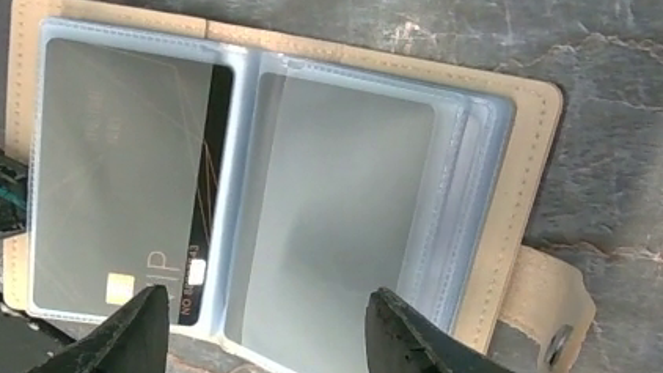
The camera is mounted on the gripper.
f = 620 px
**Question:** the holder at (512, 195) less than 6 in from the end effector fingertips
True or false?
**Answer:** true

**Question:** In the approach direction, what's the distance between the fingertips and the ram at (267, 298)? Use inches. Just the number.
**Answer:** no ram visible

